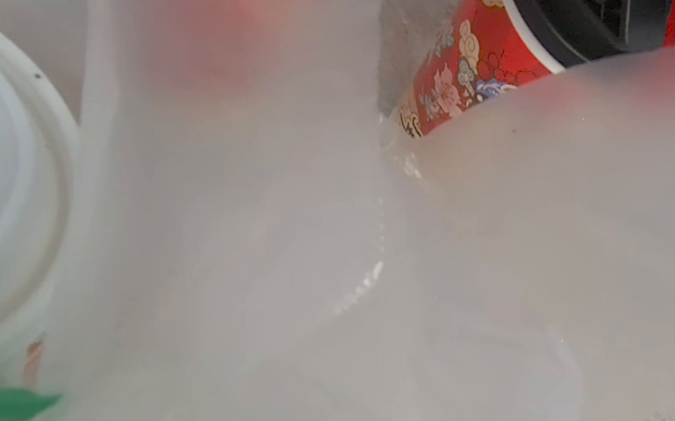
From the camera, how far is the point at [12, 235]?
approximately 145 mm
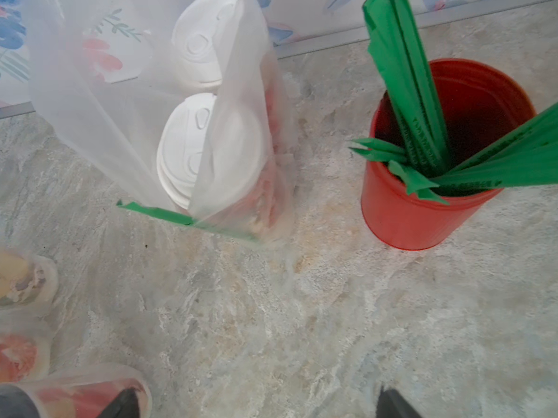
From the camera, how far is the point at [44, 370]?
approximately 394 mm
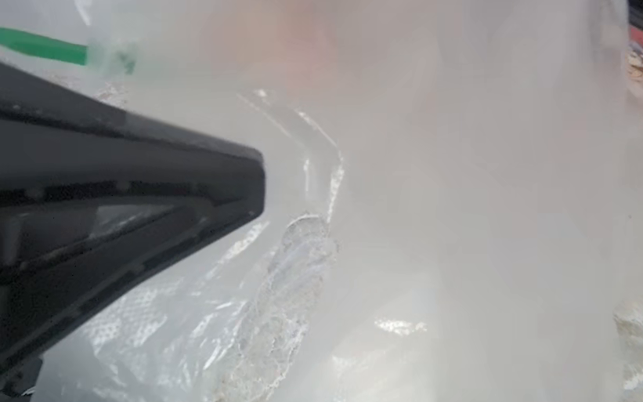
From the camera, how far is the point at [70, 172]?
approximately 111 mm
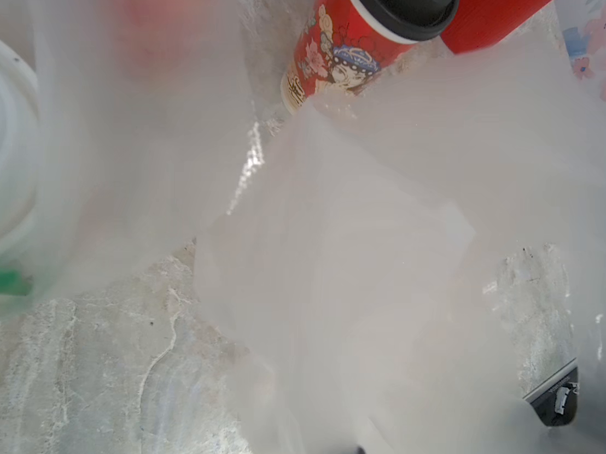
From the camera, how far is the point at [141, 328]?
approximately 299 mm
